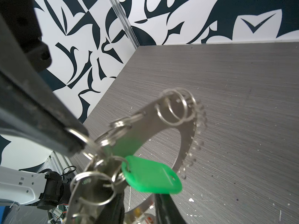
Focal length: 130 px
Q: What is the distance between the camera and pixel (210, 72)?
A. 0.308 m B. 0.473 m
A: B
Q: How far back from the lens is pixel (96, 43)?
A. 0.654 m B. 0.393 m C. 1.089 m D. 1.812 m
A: A
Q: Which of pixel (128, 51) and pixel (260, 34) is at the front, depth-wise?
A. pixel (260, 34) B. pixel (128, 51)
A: A
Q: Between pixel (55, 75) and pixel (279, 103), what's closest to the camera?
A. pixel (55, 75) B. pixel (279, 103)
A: B
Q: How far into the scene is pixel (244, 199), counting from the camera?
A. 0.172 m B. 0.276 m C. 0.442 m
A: B
